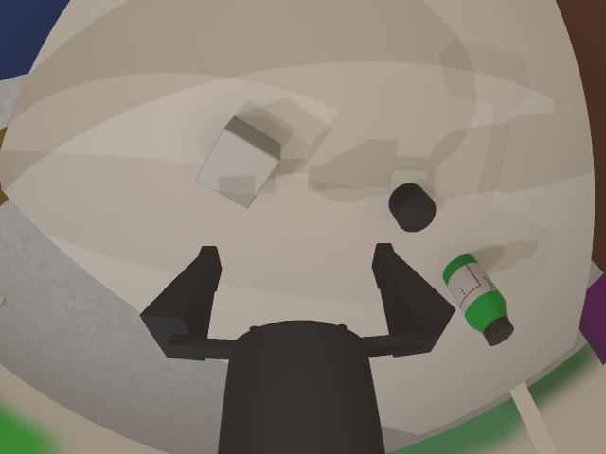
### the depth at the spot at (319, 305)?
0.311 m

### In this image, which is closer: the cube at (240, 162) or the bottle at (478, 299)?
the cube

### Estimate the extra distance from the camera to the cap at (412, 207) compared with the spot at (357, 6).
0.064 m

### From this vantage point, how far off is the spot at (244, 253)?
0.266 m

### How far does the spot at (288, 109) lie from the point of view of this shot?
0.198 m

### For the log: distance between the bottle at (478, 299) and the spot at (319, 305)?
0.169 m

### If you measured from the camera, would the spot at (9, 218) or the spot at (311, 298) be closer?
the spot at (311, 298)

